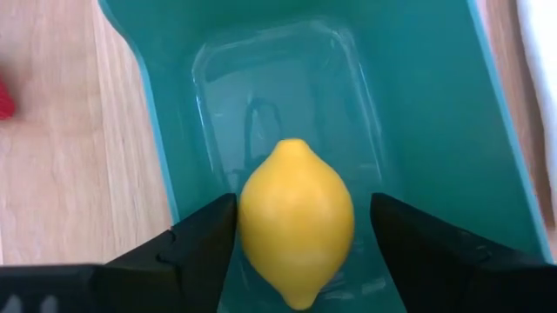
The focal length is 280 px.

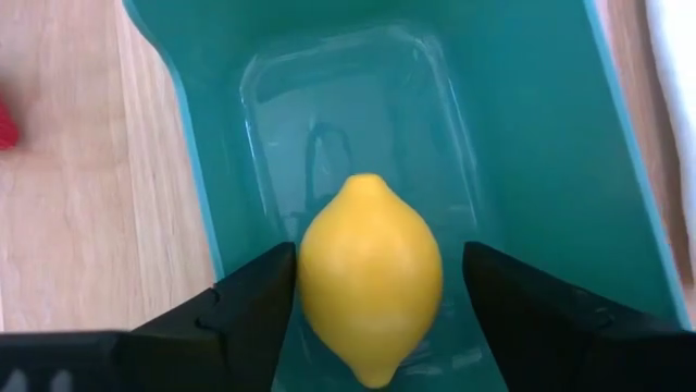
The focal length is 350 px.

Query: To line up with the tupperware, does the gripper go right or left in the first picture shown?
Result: right
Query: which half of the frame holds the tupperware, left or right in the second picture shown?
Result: right
